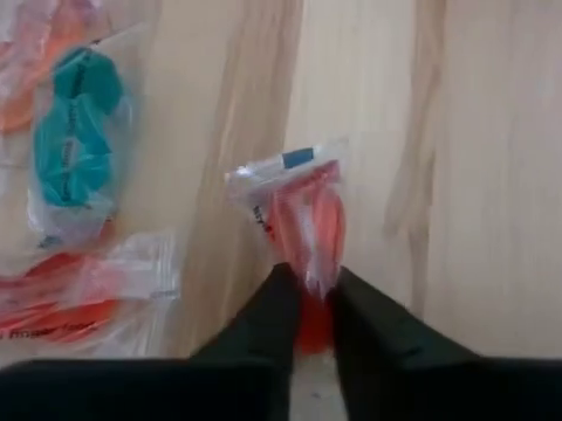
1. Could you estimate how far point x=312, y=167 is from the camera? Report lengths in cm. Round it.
Approx. 10 centimetres
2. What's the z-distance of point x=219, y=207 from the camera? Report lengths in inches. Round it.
Approx. 4 inches
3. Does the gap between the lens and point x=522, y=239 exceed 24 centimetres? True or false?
False
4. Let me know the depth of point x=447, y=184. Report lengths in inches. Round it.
Approx. 4 inches
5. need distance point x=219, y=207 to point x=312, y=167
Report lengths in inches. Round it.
Approx. 1 inch
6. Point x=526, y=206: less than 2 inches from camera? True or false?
False
